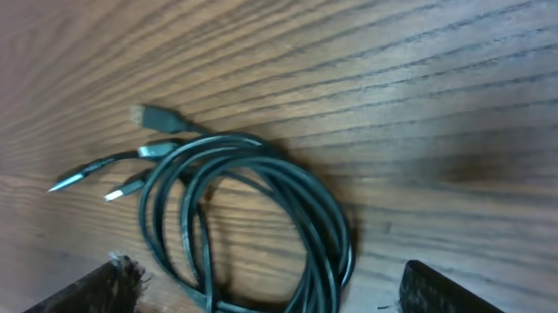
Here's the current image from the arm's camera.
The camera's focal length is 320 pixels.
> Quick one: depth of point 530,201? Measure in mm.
Approximately 114 millimetres.
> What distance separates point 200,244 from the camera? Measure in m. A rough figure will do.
About 0.20 metres from the camera.
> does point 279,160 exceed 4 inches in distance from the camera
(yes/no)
Yes
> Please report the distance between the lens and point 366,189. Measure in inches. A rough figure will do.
It's 6 inches away.
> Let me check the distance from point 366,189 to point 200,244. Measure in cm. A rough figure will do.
About 11 centimetres, straight-line.
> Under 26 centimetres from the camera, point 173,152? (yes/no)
Yes
